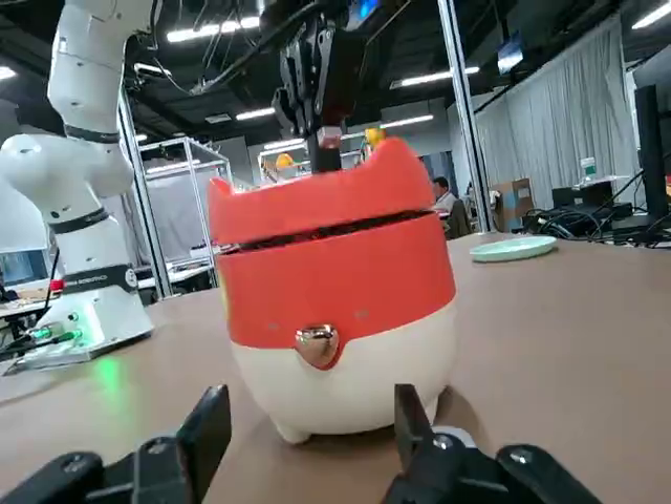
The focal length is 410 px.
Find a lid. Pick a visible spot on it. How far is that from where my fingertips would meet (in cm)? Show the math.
Where the fingertips would meet: at (314, 396), depth ≈ 15.6 cm
Lid: at (390, 184), depth ≈ 24.3 cm
Forward = object depth - fingertip depth = 24.3 - 15.6 = 8.7 cm
Right of the fingertips ≈ 4.1 cm
Down from the fingertips ≈ -9.6 cm
Straight-line distance = √(forward² + right² + down²) = √(8.7² + 4.1² + (-9.6)²) = 13.6 cm
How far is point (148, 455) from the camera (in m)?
0.100
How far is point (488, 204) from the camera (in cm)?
142.3
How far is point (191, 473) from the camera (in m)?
0.108
